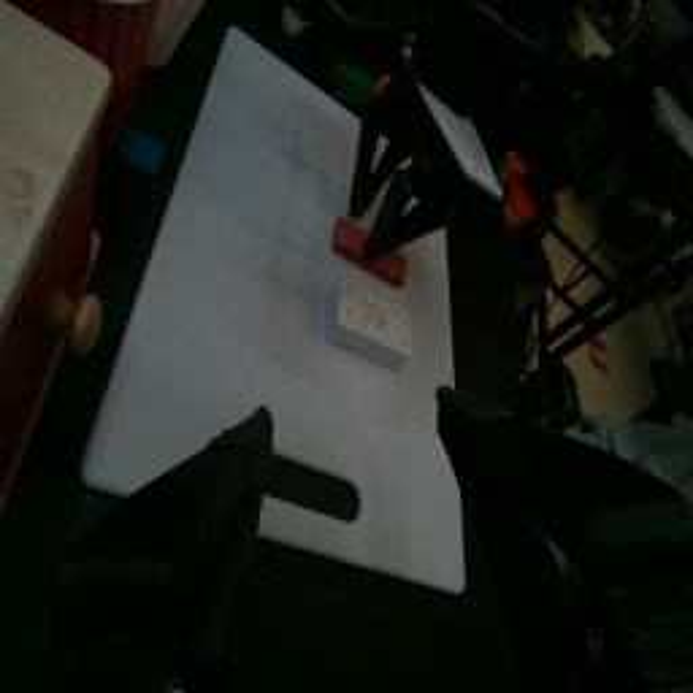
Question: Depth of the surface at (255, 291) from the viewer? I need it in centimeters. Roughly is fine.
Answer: 32

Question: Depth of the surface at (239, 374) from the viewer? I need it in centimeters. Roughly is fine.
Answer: 29

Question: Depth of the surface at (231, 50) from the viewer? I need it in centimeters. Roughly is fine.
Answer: 40

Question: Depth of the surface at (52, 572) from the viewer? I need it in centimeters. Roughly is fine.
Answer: 20

